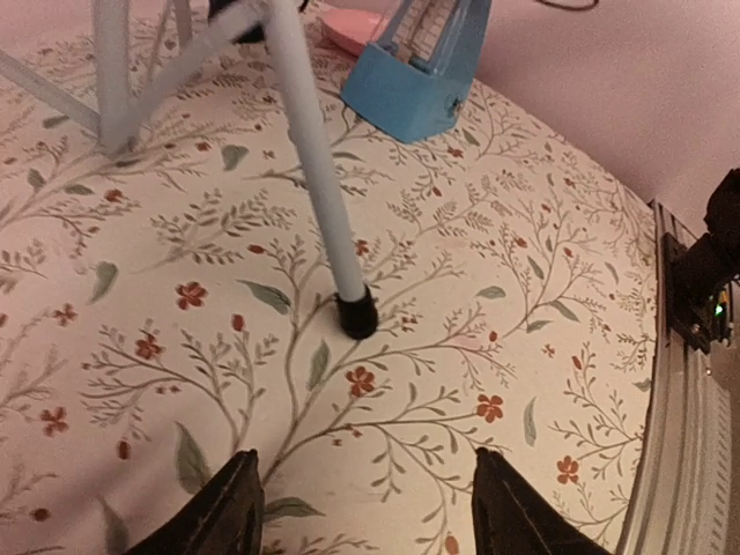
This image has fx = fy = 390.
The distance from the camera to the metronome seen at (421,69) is three hundred ten millimetres.
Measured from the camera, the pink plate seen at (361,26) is five hundred seventeen millimetres away.
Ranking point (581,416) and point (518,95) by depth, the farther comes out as point (518,95).
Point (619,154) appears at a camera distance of five hundred seventeen millimetres.
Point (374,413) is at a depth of one hundred seventy-nine millimetres.
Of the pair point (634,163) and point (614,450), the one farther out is point (634,163).
